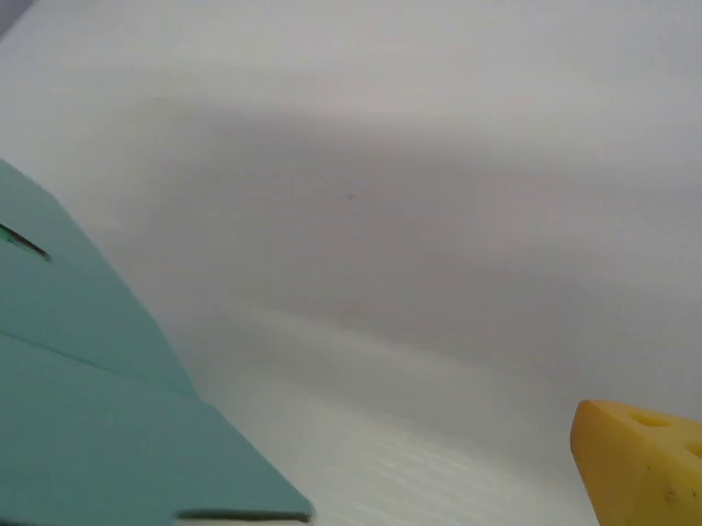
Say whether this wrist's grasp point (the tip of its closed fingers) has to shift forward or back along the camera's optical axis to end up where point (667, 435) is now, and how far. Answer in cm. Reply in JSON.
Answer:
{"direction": "back", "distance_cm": 2.0}

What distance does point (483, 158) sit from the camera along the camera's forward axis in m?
0.262

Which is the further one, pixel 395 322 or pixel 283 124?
pixel 283 124

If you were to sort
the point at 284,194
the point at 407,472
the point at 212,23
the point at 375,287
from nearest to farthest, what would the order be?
the point at 407,472 < the point at 375,287 < the point at 284,194 < the point at 212,23

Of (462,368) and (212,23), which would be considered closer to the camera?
(462,368)

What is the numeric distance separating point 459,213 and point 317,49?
8.05 inches

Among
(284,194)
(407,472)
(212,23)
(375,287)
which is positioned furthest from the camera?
(212,23)

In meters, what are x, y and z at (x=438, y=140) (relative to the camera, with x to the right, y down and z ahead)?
(0.055, -0.079, 0.278)

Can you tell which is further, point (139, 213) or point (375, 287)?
point (139, 213)

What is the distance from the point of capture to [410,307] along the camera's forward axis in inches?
9.14

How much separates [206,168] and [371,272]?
167mm

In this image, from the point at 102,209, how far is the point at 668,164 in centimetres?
38.7

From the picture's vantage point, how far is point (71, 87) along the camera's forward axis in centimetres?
44.6

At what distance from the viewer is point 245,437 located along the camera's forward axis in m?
0.223

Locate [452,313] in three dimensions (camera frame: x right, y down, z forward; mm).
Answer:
(52, 27, 224)

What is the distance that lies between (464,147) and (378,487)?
0.200 metres

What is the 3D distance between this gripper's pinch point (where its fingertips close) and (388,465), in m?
0.123

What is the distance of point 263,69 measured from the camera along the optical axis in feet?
1.197

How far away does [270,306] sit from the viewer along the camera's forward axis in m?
0.257

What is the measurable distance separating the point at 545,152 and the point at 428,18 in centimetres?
16.2

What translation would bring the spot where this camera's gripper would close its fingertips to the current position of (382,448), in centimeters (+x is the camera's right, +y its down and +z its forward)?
(1.3, 5.3, 11.0)

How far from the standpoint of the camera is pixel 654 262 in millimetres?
207

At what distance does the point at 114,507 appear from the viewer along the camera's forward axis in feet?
0.275

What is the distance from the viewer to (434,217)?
0.831 ft

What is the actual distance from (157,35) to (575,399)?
0.495 metres

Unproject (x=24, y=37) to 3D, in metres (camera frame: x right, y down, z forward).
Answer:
(-0.412, -0.282, 0.533)

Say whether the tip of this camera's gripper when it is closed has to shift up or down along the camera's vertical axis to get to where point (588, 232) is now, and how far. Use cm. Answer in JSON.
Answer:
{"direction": "up", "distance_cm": 5.1}
